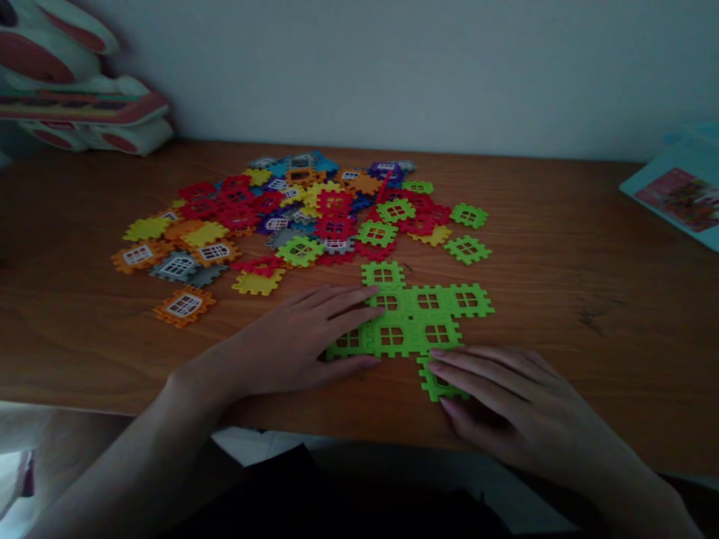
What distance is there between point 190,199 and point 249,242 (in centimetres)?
15.4

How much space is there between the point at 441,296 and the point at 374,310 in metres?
0.089

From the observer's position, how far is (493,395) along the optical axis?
18.2cm

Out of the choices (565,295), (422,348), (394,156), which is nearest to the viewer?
(422,348)

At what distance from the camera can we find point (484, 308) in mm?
268

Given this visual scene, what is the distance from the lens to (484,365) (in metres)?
0.201

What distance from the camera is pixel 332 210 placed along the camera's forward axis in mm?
342

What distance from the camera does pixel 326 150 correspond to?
533 mm

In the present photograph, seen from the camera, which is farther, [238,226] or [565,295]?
[238,226]

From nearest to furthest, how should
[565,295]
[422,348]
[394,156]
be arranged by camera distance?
[422,348]
[565,295]
[394,156]

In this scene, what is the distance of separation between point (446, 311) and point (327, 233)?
7.95 inches

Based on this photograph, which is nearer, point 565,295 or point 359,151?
point 565,295

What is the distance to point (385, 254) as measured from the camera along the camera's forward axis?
12.44 inches

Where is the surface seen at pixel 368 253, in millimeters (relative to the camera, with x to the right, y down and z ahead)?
(13, -30, 317)

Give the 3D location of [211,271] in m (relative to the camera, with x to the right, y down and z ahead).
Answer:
(-0.186, 0.003, 0.297)

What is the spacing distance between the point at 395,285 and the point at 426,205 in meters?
0.193

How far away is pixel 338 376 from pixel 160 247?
0.308 m

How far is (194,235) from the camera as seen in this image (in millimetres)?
314

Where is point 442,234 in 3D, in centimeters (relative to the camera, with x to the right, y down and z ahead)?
(12.2, -6.8, 33.4)

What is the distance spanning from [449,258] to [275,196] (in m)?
0.297

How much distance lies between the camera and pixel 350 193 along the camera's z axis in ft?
1.173

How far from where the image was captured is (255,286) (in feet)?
0.936

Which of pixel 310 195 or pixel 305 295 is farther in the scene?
pixel 310 195
